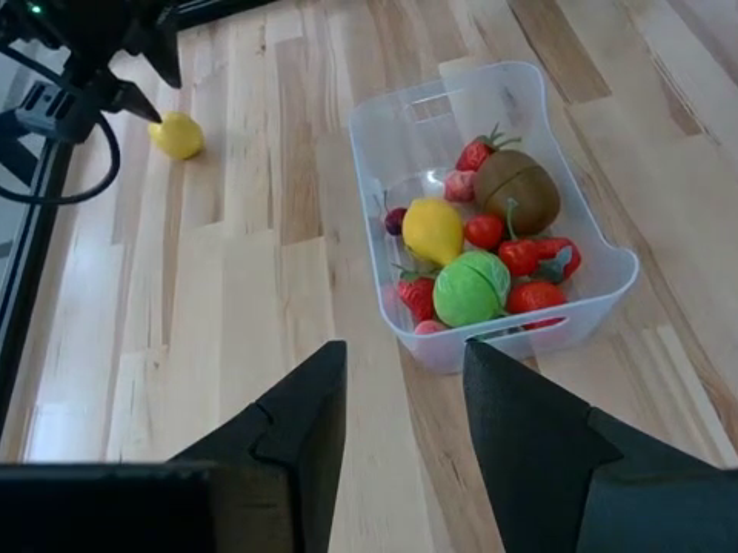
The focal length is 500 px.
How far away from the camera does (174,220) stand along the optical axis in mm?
455

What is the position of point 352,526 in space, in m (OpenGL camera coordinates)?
(-0.010, -0.149, -0.295)

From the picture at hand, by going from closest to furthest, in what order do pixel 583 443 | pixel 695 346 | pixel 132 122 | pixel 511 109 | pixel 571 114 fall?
pixel 583 443
pixel 695 346
pixel 511 109
pixel 571 114
pixel 132 122

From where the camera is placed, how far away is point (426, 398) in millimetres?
323

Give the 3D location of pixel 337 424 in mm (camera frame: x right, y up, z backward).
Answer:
(-5, -26, -86)

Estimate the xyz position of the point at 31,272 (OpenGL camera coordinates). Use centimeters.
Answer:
(-30.7, 0.3, -44.9)

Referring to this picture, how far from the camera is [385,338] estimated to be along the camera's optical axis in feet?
1.15

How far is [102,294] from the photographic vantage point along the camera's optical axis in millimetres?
429

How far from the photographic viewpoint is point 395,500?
0.30m

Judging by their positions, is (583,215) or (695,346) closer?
(695,346)

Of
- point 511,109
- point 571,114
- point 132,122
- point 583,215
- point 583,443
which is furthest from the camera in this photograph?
point 132,122

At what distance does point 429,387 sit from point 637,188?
0.704 ft

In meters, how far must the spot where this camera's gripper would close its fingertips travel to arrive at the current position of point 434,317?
0.23

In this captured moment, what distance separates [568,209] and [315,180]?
211 millimetres

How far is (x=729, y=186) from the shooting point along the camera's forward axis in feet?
1.15

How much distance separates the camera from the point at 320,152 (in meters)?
0.46

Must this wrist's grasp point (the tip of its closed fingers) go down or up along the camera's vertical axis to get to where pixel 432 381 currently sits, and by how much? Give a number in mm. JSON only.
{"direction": "down", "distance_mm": 49}

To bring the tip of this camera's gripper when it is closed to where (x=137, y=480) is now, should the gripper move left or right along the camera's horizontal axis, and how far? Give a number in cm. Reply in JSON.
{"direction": "left", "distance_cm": 2.7}

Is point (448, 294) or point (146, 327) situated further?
point (146, 327)

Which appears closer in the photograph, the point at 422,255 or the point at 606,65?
the point at 422,255

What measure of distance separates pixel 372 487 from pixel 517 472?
0.25 metres

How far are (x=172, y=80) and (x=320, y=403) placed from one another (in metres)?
0.39

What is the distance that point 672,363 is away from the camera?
11.84 inches

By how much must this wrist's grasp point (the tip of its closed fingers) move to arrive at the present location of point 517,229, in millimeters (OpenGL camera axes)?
(89, 52, -225)

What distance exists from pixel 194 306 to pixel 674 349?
0.34 metres

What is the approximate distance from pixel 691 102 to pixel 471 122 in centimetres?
17.6

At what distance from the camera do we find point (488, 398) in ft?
0.29
